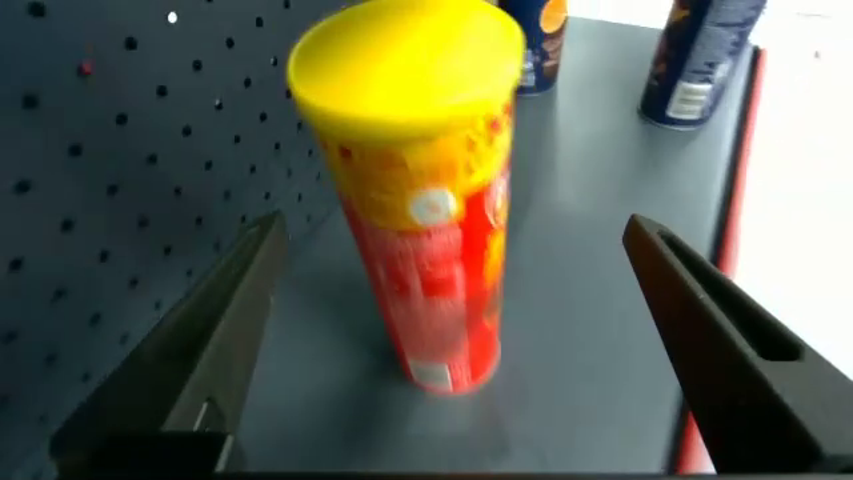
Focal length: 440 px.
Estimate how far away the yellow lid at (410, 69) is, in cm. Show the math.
Actual size ≈ 6.9 cm
Edge pixels: (287, 69), (520, 69)
Apparent size = 520 − 287 = 233 px
Distance = focal length × actual size / apparent size = 440 × 6.9 / 233 = 13.0 cm
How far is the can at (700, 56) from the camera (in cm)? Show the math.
Actual size ≈ 6.5 cm
Edge pixels: (660, 37), (731, 71)
Apparent size = √((731 − 660)² + (71 − 37)²) = 79 px
Distance = focal length × actual size / apparent size = 440 × 6.5 / 79 = 36.2 cm
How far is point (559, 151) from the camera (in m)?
0.407
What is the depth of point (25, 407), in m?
0.226
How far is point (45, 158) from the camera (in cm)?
20.0
